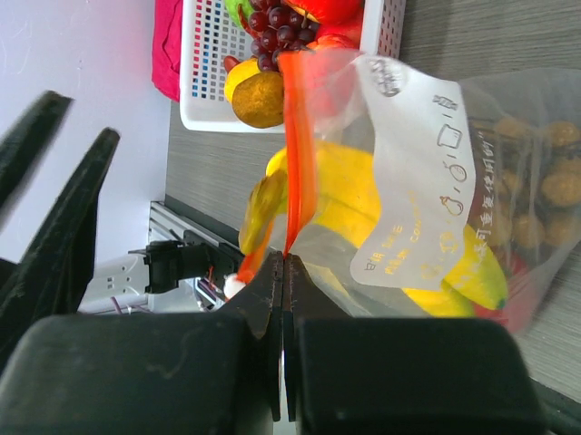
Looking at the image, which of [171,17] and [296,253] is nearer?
[296,253]

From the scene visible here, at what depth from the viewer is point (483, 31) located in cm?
32.0

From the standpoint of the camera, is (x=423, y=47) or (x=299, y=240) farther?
(x=423, y=47)

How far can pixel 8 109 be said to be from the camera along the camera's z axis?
68.0 cm

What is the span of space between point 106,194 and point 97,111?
0.628ft

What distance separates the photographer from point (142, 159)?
0.867 meters

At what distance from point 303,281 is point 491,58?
317 mm

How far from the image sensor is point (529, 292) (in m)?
0.290

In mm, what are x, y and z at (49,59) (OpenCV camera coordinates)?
(-481, -314, 698)

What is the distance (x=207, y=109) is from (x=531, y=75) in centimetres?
41.5

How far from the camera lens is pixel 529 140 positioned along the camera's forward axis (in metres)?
0.284

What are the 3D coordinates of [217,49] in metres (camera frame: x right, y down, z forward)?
(-0.114, -0.258, 0.542)

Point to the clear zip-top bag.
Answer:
(426, 136)

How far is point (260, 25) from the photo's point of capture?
386 mm

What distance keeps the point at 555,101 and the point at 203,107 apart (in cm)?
43.7

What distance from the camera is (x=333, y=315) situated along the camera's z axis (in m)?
0.082

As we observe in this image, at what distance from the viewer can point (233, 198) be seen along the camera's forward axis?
0.632 meters

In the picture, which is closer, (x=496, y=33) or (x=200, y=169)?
(x=496, y=33)
